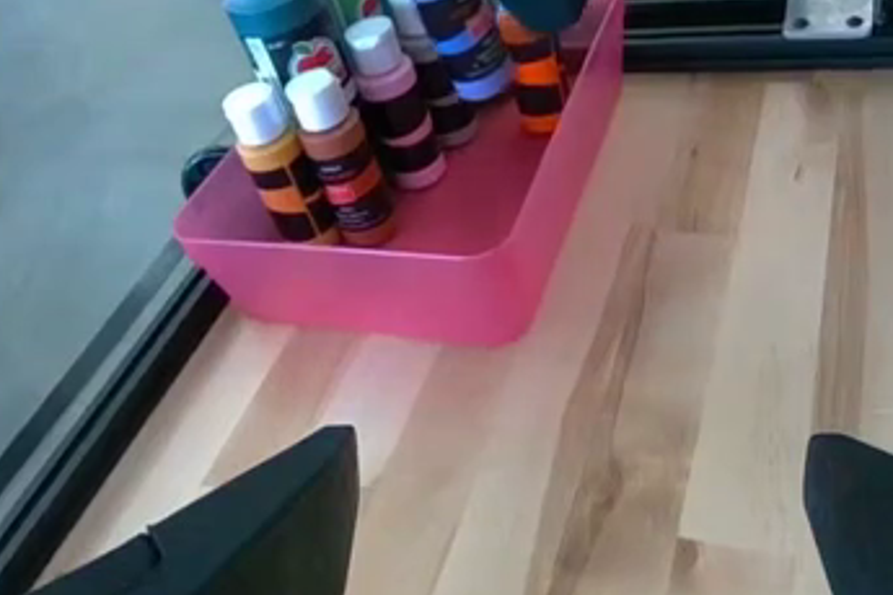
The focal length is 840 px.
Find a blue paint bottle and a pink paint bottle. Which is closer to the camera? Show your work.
Blue paint bottle: at (278, 9), depth: about 41.5 cm
Pink paint bottle: at (386, 81), depth: about 45.9 cm
Depths: 41.5 < 45.9
Answer: blue paint bottle
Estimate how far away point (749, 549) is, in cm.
31.3
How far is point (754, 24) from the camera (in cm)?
53.0
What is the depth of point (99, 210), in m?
2.174
